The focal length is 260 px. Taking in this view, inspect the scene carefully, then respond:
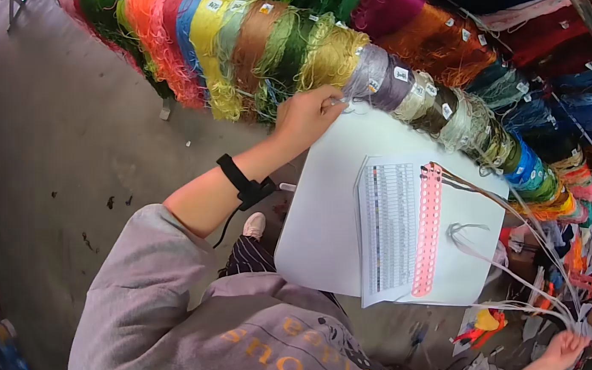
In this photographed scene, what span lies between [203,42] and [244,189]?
25.6cm

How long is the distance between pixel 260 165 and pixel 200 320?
0.22 metres

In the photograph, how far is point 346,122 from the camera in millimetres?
457

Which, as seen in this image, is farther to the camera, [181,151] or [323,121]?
[181,151]

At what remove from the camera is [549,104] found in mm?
421

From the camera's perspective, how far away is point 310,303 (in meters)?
0.44

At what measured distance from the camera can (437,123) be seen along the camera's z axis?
0.43 meters

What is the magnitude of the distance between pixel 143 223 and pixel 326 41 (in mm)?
370

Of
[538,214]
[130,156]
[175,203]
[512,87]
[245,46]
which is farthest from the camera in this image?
[130,156]

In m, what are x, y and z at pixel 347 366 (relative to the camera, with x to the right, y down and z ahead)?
(0.055, 0.213, 0.248)

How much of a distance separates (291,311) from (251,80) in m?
0.43

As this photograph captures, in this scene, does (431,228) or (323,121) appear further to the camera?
(431,228)

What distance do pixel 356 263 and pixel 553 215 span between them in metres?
0.88

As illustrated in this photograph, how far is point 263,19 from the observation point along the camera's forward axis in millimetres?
338

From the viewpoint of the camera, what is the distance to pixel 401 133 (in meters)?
0.49

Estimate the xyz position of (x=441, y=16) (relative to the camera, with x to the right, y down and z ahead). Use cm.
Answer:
(27.6, -32.4, 37.1)

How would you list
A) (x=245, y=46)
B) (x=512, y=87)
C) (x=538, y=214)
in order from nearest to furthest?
(x=245, y=46)
(x=512, y=87)
(x=538, y=214)

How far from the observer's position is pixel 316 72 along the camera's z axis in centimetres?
39.3

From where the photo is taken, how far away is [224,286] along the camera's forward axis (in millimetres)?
473

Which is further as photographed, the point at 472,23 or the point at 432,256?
the point at 432,256

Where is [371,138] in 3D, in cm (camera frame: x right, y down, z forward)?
(14.0, -8.7, 47.1)

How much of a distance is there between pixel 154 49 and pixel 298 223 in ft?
1.42

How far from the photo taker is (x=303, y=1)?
45.2 centimetres
